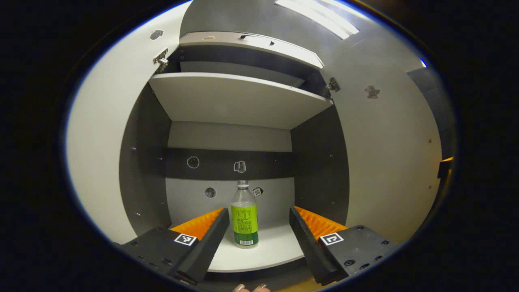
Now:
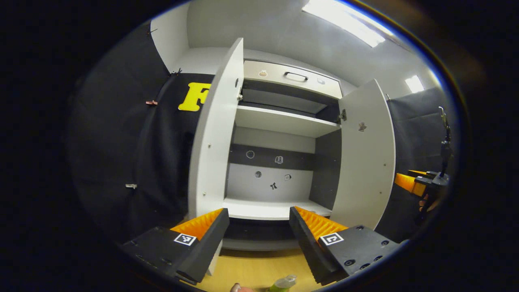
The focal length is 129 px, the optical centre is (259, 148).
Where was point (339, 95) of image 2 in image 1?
[320, 65]
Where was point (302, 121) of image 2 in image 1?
[273, 91]
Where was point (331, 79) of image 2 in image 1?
[303, 49]
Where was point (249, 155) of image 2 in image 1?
[191, 164]
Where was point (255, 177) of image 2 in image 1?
[206, 197]
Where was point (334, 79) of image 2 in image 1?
[307, 51]
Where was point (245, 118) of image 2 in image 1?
[180, 99]
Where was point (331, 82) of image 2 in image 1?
[304, 51]
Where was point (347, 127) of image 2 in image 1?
[346, 98]
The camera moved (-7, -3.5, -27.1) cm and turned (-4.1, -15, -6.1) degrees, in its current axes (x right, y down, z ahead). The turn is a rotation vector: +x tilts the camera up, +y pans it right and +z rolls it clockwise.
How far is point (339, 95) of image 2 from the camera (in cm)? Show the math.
In image 1: (320, 65)
Lens distortion: too large to triangulate
Depth ~ 52.1 cm
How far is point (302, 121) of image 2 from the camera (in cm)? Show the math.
In image 1: (273, 91)
Lens distortion: too large to triangulate
Depth ~ 53.3 cm
